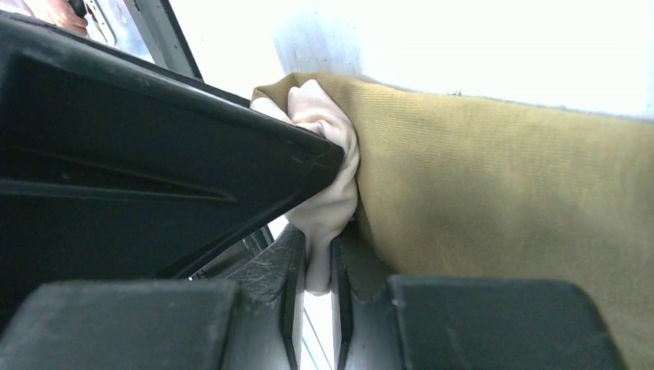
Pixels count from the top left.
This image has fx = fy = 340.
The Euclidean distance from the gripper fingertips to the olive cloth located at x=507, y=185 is 10 centimetres.
